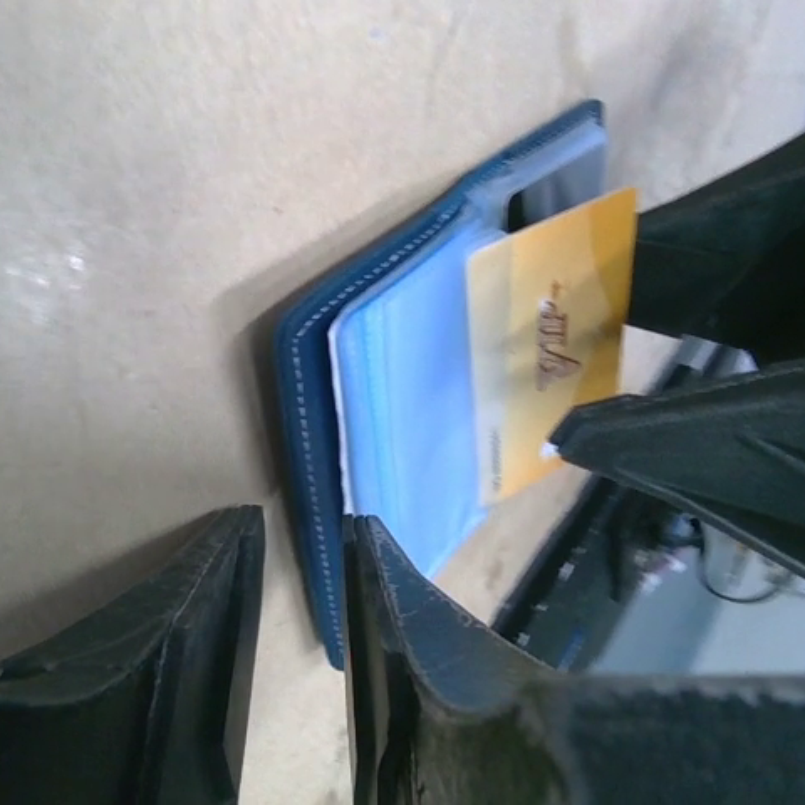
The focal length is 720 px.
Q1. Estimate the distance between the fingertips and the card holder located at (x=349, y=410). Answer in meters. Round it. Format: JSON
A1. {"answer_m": 0.03}

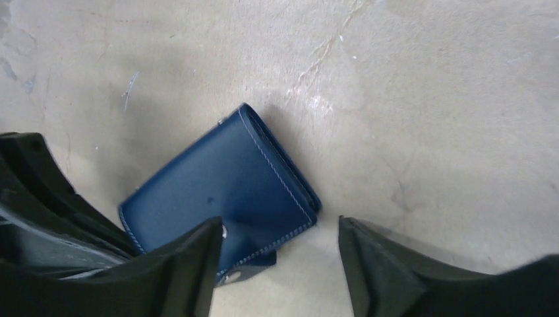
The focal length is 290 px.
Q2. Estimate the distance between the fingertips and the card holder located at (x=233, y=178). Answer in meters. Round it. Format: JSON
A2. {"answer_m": 0.03}

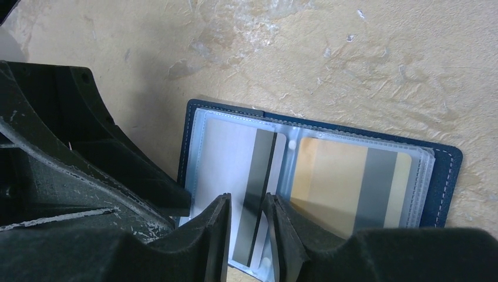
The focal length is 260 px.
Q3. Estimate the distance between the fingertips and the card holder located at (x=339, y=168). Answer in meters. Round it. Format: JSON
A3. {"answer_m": 0.05}

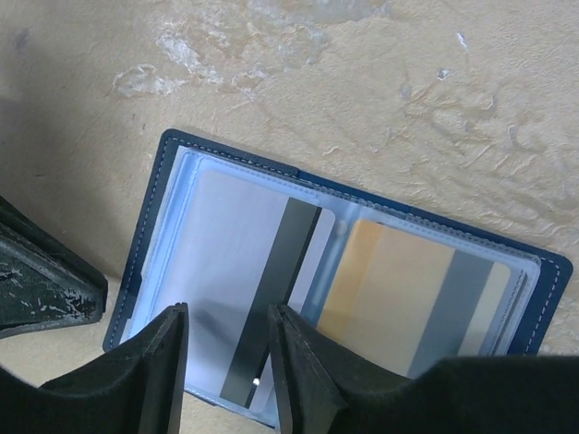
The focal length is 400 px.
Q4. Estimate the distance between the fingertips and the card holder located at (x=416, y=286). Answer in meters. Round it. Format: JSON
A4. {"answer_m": 0.07}

